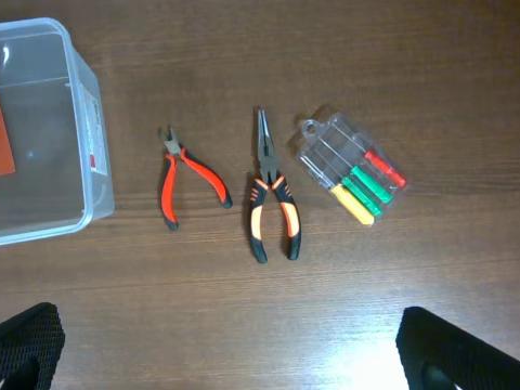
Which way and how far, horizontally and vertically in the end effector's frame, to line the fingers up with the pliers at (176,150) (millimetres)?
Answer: To center the pliers at (176,150) on the tool axis, the gripper moves 62 millimetres to the left and 46 millimetres down.
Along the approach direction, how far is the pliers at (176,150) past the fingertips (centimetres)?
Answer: Something like 30.2 centimetres.
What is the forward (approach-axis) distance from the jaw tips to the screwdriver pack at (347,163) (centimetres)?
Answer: It's 30.1 centimetres.
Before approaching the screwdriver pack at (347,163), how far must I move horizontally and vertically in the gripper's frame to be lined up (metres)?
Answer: Move 0.129 metres to the right and 0.061 metres down.
